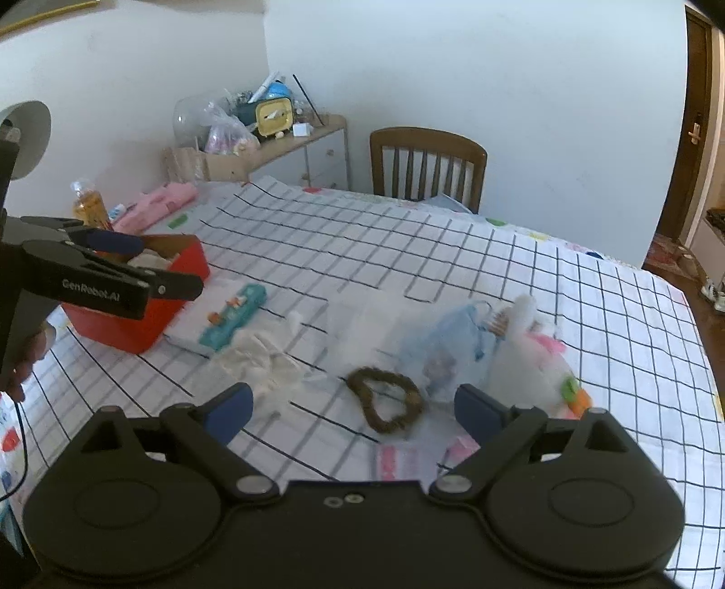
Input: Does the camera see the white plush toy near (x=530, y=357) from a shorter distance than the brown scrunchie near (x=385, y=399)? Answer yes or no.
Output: Yes.
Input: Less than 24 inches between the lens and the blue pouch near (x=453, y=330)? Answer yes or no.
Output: Yes.
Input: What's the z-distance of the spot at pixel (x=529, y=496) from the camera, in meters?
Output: Estimated at 0.049 meters.
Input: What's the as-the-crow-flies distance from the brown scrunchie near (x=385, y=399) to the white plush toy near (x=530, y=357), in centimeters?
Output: That's roughly 13.7 centimeters.
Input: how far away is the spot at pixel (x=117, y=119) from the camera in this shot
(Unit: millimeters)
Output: About 671 millimeters.
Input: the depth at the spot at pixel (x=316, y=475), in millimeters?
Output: Looks like 250 millimeters.
